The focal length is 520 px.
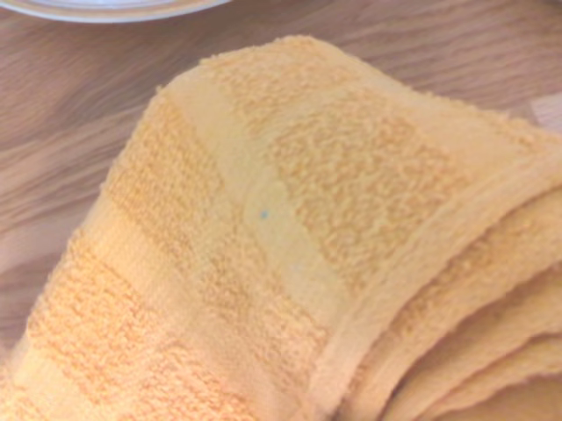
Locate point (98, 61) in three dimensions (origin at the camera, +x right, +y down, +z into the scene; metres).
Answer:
(-0.077, -0.062, 0.216)

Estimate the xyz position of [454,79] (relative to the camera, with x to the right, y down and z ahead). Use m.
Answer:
(0.063, -0.051, 0.200)

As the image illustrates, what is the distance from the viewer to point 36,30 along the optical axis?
0.222 m

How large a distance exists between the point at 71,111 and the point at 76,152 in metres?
0.018

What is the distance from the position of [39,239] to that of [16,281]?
1.8 cm

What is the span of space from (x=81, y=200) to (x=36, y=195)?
18 mm

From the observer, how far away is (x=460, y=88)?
0.652 ft

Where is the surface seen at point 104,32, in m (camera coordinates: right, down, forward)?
(-0.076, -0.075, 0.218)

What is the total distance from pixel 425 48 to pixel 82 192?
0.143m

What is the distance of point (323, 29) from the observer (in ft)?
0.686

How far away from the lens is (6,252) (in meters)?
0.202

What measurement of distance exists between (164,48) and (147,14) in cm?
1.4

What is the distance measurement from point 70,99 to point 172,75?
0.042 metres

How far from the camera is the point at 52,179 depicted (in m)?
0.206

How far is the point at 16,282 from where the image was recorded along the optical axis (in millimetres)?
198

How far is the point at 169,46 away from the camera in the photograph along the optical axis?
21.4cm

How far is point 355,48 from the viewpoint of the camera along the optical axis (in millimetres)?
206

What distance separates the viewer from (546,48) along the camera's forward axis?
19.9 cm
